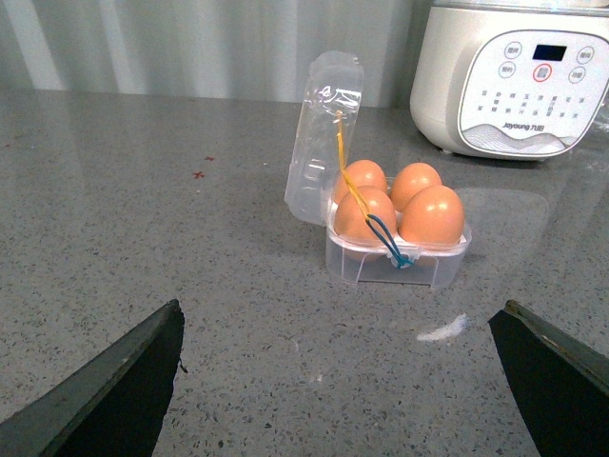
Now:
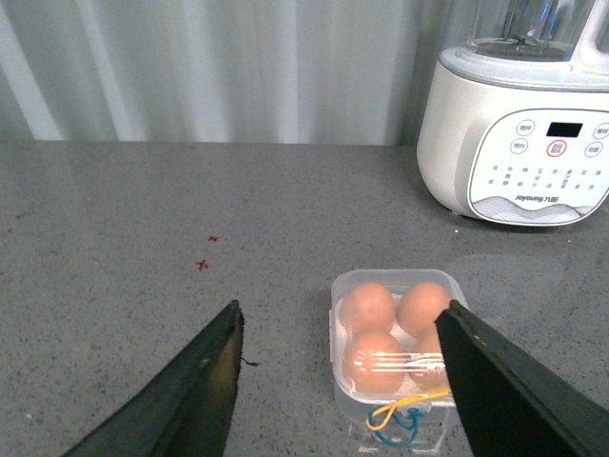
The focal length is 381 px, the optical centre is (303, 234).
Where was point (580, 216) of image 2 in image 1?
[565, 147]
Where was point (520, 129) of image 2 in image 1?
[508, 51]
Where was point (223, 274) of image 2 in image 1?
[218, 182]
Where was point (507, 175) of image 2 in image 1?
[496, 101]
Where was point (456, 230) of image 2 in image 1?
[446, 164]
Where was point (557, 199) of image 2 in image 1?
[543, 128]
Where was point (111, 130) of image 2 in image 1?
[113, 83]
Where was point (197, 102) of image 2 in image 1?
[198, 55]
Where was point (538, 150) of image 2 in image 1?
[524, 75]
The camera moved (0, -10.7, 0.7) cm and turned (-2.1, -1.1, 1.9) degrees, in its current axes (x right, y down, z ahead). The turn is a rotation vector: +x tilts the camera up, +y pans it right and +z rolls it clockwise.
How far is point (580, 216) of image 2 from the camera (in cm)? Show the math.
Match in image 1: (565, 147)
Lens distortion: small
Without the rotation = (565, 147) rotated by (2.1, 1.1, -1.9) degrees = (575, 122)
Parallax in y = 122 − 216 = -94 px
Pixels from centre = 122 − 234 = -112 px
Depth = (focal length × move down − pixels from centre × move ahead) ÷ parallax = (381 × (-10.7) − (-112) × 0.7) ÷ (-94) = (-4076.7 − (-78.4)) ÷ (-94) = -3998.3 ÷ (-94) = 42.5 cm
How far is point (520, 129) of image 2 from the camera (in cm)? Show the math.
Match in image 1: (508, 51)
Lens distortion: small
Without the rotation = (508, 51) rotated by (2.1, 1.1, -1.9) degrees = (515, 24)
Parallax in y = 24 − 129 = -105 px
Pixels from centre = 24 − 234 = -210 px
Depth = (focal length × move down − pixels from centre × move ahead) ÷ parallax = (381 × (-10.7) − (-210) × 0.7) ÷ (-105) = (-4076.7 − (-147)) ÷ (-105) = -3929.7 ÷ (-105) = 37.4 cm
